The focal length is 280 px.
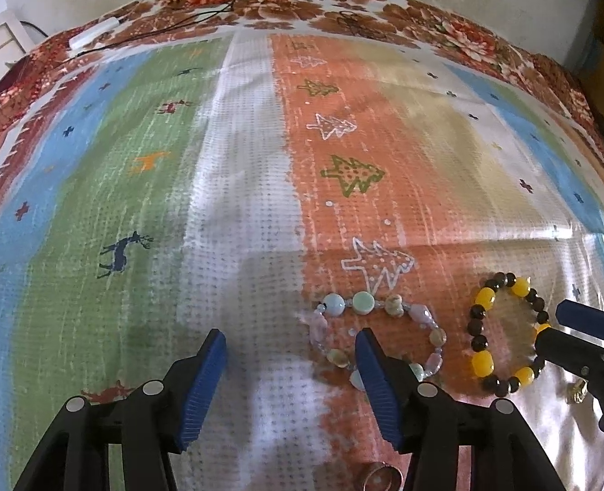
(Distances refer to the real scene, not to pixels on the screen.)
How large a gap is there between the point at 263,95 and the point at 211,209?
0.147 metres

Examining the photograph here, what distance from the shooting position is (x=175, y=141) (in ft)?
0.628

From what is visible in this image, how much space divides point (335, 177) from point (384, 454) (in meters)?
0.163

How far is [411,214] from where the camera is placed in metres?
0.171

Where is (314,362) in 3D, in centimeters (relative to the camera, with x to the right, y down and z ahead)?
(0.6, 5.2, 11.7)

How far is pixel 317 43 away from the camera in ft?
1.124

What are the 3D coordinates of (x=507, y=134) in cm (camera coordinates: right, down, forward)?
(26.3, -14.8, 26.8)

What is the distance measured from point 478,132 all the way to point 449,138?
64mm

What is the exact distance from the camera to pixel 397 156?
0.204 m

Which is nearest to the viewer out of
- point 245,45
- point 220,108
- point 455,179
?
point 455,179

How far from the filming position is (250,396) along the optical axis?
10.5cm

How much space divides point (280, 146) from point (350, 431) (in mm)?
184

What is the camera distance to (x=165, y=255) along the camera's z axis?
0.137m

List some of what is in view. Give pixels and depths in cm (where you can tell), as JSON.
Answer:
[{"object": "white cable adapter", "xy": [95, 34]}, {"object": "copper ring", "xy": [381, 482]}, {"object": "striped mat", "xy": [239, 193], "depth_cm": 16.6}, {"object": "floral cloth", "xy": [330, 7]}, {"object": "pastel bead bracelet", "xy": [376, 333]}]

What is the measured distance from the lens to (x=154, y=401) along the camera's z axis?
0.063m

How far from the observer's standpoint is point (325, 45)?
34.3 centimetres

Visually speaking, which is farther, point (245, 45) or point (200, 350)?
point (245, 45)

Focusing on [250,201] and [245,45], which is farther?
[245,45]
